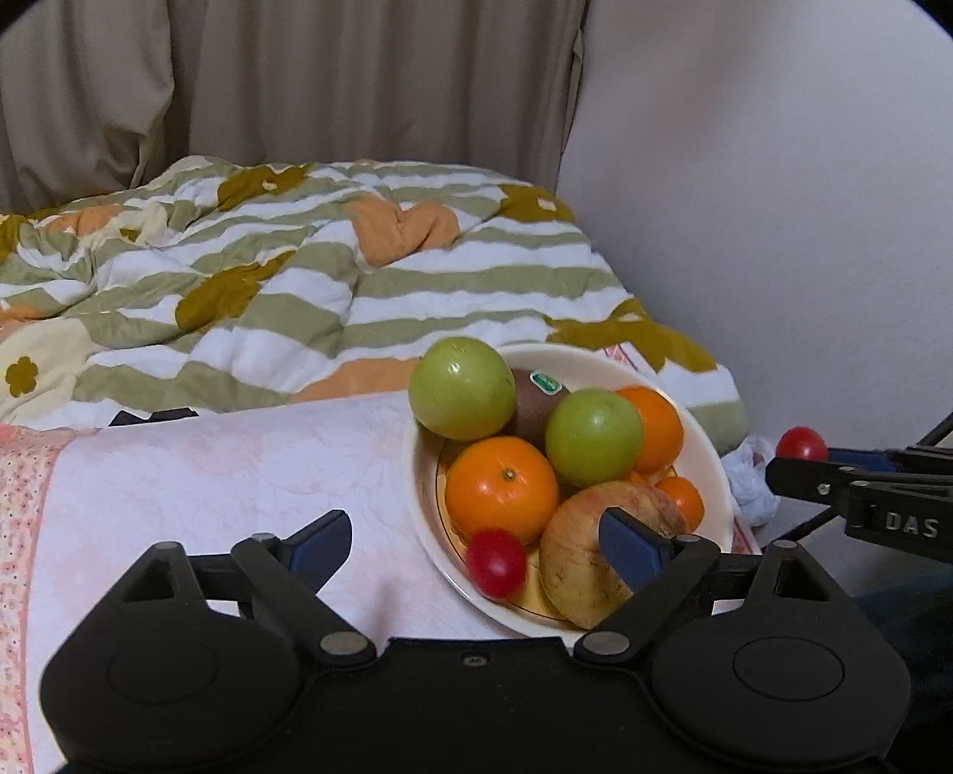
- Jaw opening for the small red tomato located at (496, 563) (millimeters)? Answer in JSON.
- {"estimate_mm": 26}
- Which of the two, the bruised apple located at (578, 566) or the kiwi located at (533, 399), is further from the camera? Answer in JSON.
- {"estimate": "kiwi"}
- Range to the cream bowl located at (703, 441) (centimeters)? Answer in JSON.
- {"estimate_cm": 27.1}
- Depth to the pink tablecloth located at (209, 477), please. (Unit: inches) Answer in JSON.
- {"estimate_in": 9.1}
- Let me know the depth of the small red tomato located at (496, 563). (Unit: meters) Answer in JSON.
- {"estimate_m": 0.185}
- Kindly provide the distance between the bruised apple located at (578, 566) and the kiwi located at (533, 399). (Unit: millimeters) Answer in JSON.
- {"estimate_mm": 107}
